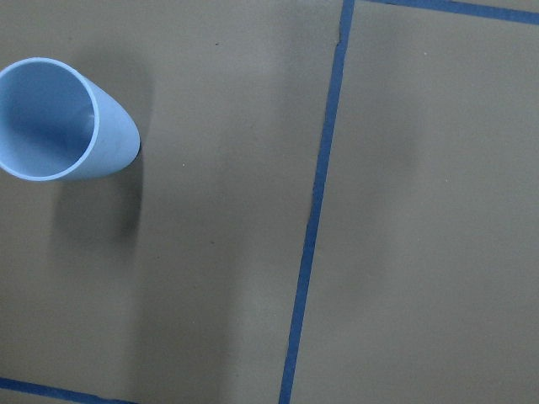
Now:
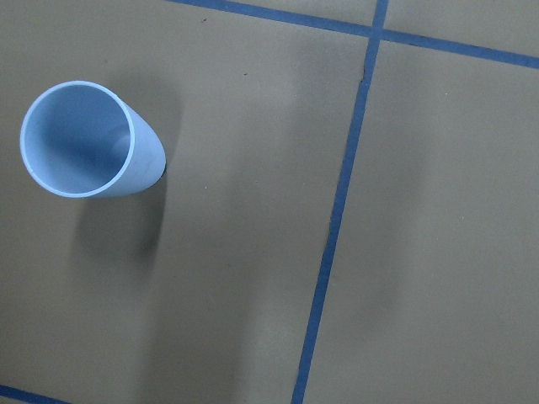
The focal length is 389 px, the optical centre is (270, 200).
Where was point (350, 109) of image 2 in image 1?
[328, 75]
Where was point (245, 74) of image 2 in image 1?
[216, 43]
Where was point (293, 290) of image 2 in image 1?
[279, 264]
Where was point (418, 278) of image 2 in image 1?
[403, 244]
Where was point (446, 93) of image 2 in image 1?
[426, 53]
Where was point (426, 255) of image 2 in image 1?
[411, 220]
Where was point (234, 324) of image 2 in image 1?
[221, 301]
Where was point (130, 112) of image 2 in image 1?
[94, 89]
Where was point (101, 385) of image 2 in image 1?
[92, 369]
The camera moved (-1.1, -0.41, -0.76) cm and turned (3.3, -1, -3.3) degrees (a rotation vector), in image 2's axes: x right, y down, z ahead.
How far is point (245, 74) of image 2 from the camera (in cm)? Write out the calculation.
Same point in image 1: (216, 43)
Lens distortion: small
Without the rotation = (216, 43) rotated by (-3.3, 1, 3.3) degrees = (232, 66)
Parallax in x = 232 - 245 = -13 px
Pixels from centre = 232 - 270 = -38 px
Depth = (focal length × move right - pixels from centre × move ahead) / parallax = (389 × (-1.1) - (-38) × (-0.76)) / (-13) = (-427.9 - 28.88) / (-13) = -456.78 / (-13) = 35.1 cm
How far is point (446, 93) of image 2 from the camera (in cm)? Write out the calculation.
Same point in image 1: (426, 53)
Lens distortion: small
Without the rotation = (426, 53) rotated by (-3.3, 1, 3.3) degrees = (438, 86)
Parallax in x = 438 - 446 = -8 px, too small to triangulate
Estimated depth ≈ 35.0 cm
